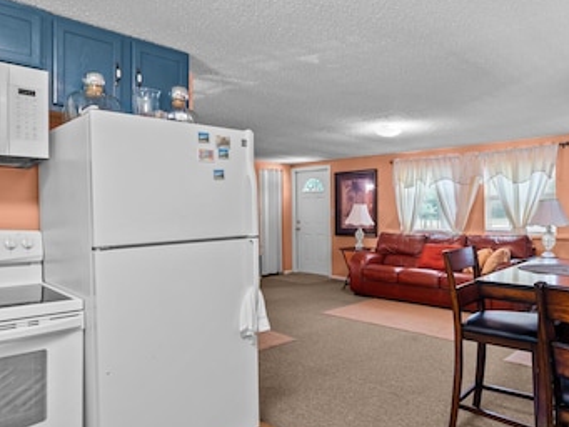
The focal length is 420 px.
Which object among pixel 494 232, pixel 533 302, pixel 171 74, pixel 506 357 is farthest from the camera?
pixel 494 232

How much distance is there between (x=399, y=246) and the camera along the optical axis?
6381mm

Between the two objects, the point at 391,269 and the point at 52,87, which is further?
the point at 391,269

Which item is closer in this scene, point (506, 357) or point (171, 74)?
point (171, 74)

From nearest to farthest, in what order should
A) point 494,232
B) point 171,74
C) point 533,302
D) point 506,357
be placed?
1. point 533,302
2. point 171,74
3. point 506,357
4. point 494,232

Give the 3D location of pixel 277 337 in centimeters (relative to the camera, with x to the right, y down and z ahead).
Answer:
(-6, 122, 417)

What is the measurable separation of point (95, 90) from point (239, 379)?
1.62 meters

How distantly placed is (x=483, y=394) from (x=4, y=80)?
3269 millimetres

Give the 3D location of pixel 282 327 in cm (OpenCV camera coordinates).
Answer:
(-1, 123, 456)

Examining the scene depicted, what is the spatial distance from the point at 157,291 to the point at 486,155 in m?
5.37

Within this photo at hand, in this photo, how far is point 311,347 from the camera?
3.86 m

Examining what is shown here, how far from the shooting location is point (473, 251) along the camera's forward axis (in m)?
2.64

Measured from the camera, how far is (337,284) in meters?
7.24

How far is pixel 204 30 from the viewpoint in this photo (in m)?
2.29

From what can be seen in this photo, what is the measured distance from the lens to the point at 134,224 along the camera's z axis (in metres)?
1.81

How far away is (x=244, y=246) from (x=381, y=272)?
4.14 m

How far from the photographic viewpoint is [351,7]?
6.70 ft

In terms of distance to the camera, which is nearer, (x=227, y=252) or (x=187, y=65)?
(x=227, y=252)

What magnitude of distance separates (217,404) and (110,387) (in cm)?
56

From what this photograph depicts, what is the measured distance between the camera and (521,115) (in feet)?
13.8

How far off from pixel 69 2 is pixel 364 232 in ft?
19.8

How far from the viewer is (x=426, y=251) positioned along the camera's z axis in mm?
6090

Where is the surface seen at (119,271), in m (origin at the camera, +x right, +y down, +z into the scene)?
(-0.68, 0.24, 1.76)
